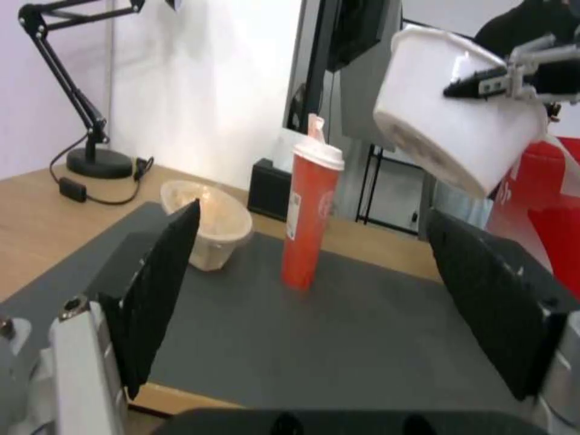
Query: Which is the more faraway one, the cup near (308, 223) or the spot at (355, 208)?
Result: The spot at (355, 208) is the more distant one.
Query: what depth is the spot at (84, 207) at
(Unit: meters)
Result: It's 0.563 meters away.
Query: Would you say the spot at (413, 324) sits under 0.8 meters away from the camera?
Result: Yes.
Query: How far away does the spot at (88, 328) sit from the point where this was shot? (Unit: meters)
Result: Roughly 0.069 meters.
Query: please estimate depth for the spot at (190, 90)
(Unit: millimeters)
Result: Roughly 881 millimeters from the viewpoint.
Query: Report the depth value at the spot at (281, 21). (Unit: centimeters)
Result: The camera is 83.6 centimeters from the spot at (281, 21).
